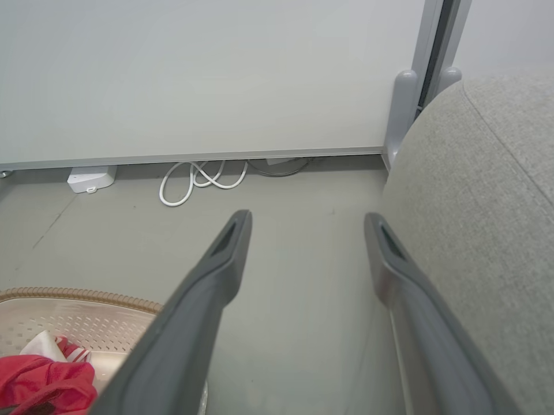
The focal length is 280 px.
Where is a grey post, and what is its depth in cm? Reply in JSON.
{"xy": [404, 109], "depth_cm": 55.0}
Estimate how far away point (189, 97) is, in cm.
52.5
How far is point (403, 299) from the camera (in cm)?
7.0
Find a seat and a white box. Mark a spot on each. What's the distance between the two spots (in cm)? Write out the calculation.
Seat: at (549, 230), depth ≈ 13.4 cm
White box: at (92, 177), depth ≈ 64.8 cm
Offset in the image plane ≈ 63.4 cm
Depth offset = 64.8 − 13.4 = 51.4 cm
Total distance = √(offset in the image plane² + depth offset²) = √(63.4² + 51.4²) = 81.6 cm
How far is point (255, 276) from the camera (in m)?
0.49
